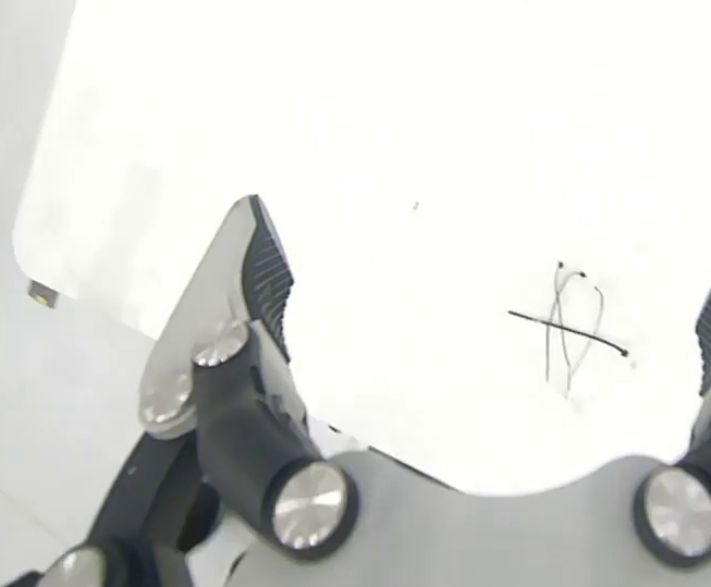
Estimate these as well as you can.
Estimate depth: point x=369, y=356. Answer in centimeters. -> 47.2 centimeters
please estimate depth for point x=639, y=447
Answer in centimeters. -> 35.7 centimeters
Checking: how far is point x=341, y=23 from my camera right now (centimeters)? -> 43.8 centimeters
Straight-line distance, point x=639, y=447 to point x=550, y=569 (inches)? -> 14.3 inches
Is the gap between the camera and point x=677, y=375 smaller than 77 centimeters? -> Yes
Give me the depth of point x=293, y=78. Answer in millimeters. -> 475 millimeters
